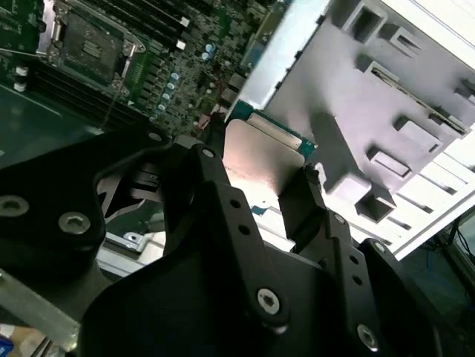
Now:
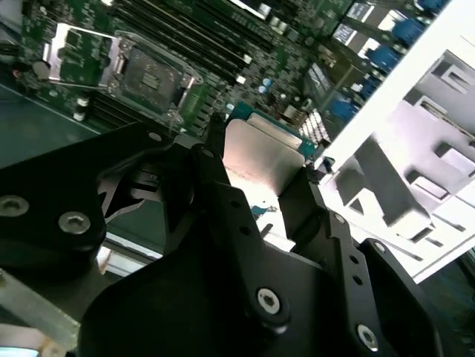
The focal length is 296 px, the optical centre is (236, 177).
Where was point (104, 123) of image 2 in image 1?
[48, 94]
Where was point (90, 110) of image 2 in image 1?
[33, 81]
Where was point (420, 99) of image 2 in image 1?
[370, 65]
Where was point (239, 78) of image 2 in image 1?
[179, 43]
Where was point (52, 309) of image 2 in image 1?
on the gripper
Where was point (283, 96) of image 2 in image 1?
[227, 63]
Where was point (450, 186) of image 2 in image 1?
[412, 162]
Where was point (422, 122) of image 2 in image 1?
[378, 93]
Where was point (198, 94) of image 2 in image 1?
[142, 63]
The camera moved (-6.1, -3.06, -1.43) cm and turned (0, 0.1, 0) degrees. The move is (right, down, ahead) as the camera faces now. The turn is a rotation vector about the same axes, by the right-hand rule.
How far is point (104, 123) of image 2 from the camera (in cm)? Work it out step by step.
Match in image 1: (48, 94)
Lens distortion: small
Corrected for the turn = (48, 94) rotated by (0, -0.1, 0) degrees = (47, 94)
Disparity in x = 47 - 104 = -57 px
Pixels from centre = 47 - 236 = -189 px
Depth = (focal length * move right - pixels from centre * move ahead) / disparity = (296 * (-6.1) - (-189) * (-1.43)) / (-57) = (-1805.6 - 270.27) / (-57) = -2075.87 / (-57) = 36.4 cm
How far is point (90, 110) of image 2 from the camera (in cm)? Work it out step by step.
Match in image 1: (33, 81)
Lens distortion: small
Corrected for the turn = (33, 81) rotated by (0, -0.1, 0) degrees = (32, 81)
Disparity in x = 32 - 90 = -58 px
Pixels from centre = 32 - 236 = -204 px
Depth = (focal length * move right - pixels from centre * move ahead) / disparity = (296 * (-6.1) - (-204) * (-1.43)) / (-58) = (-1805.6 - 291.72) / (-58) = -2097.32 / (-58) = 36.2 cm
